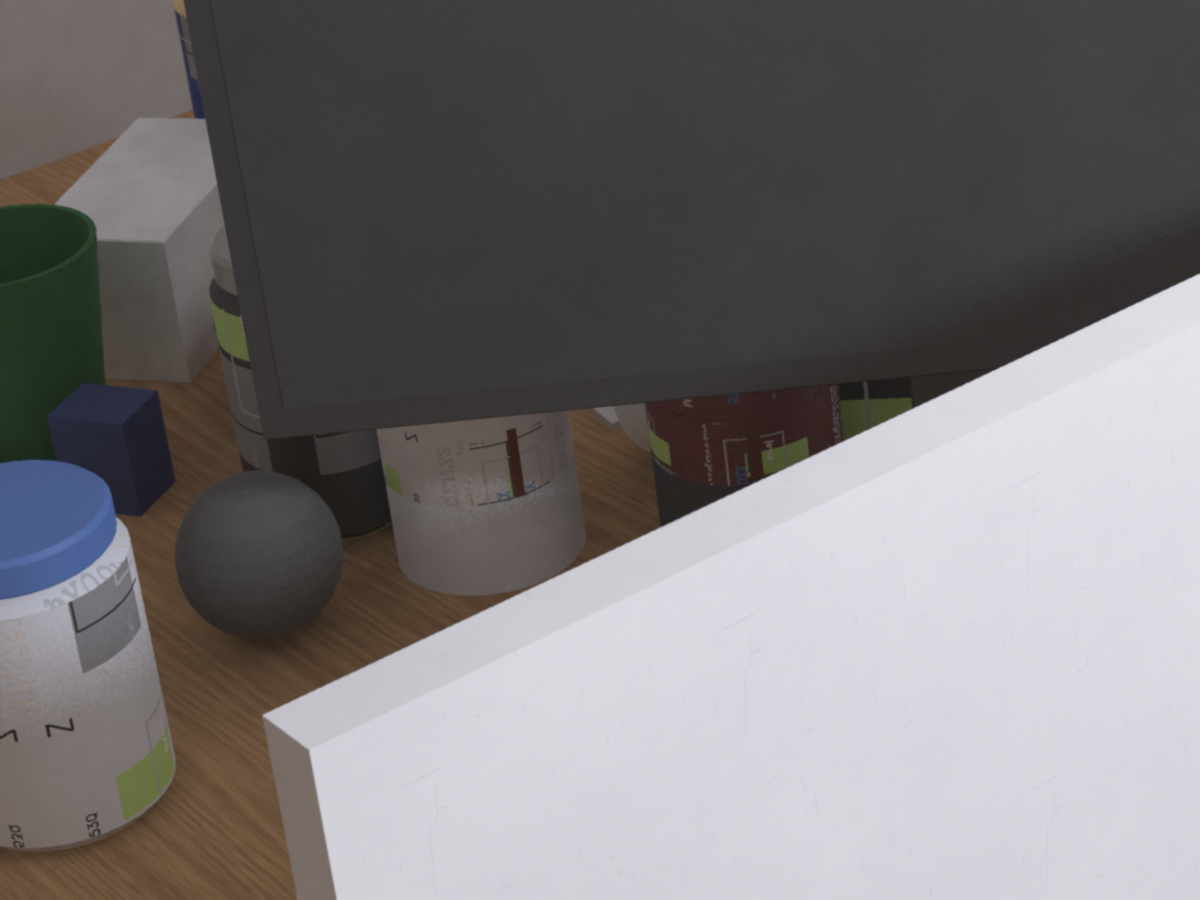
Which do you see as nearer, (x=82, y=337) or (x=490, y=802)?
(x=490, y=802)

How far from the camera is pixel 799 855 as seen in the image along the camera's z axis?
2.891 feet

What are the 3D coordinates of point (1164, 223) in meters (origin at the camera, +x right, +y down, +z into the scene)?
(0.190, -0.076, 1.192)

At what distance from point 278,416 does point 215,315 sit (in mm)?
188

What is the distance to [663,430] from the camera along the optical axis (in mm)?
1367

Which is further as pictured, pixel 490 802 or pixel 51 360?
pixel 51 360

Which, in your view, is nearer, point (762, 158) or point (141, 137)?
point (762, 158)

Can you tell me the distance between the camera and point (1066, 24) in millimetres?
1158

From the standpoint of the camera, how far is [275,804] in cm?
127.5

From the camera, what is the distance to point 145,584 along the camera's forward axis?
1427 millimetres

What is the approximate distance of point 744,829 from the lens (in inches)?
34.11

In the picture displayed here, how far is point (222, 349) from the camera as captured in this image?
4.645ft

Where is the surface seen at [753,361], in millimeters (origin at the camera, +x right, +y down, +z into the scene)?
(53, -31, 1218)

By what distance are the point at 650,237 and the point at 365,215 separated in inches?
3.80

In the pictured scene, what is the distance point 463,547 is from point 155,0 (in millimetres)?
2932

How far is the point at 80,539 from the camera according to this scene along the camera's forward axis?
4.000 feet

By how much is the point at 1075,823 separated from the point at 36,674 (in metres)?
0.429
